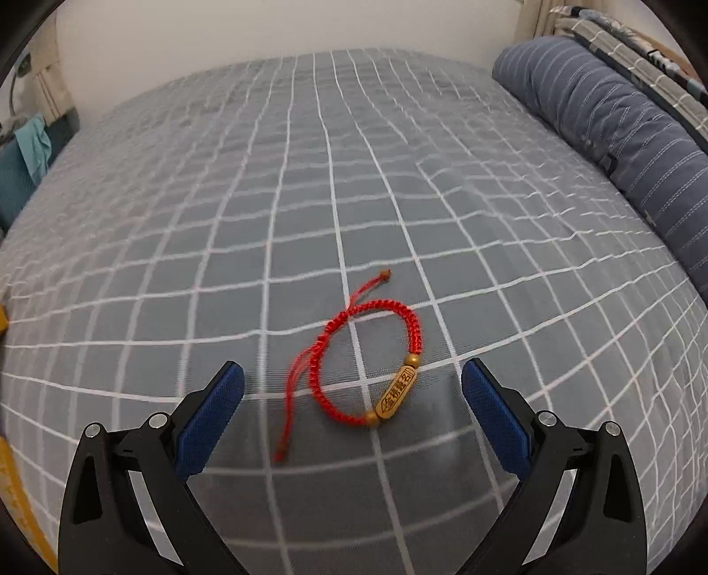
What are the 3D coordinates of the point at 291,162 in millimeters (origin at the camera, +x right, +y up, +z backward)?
(-64, 135, -262)

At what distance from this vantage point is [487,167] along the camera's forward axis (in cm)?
28.1

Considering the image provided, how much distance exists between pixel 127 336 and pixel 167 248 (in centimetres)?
8.1

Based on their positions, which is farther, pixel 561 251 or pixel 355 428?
pixel 561 251

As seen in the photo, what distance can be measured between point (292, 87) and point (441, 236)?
0.52m

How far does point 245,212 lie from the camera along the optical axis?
0.683 ft

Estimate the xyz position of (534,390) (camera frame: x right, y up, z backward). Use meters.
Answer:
(0.100, -0.055, -0.117)

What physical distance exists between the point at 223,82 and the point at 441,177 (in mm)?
621

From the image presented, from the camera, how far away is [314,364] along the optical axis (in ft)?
0.42

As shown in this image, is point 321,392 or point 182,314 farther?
point 182,314

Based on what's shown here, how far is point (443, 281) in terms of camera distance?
0.541 ft

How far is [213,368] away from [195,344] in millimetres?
20

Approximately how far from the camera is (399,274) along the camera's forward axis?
0.550 feet

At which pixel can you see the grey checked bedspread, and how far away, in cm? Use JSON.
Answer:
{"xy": [309, 186], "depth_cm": 23.2}

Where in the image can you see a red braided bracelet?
[367,354]

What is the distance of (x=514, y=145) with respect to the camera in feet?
1.11

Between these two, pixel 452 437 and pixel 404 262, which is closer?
pixel 452 437

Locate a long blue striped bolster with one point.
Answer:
(620, 128)

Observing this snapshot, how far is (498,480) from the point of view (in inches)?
3.56

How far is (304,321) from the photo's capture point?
147 millimetres
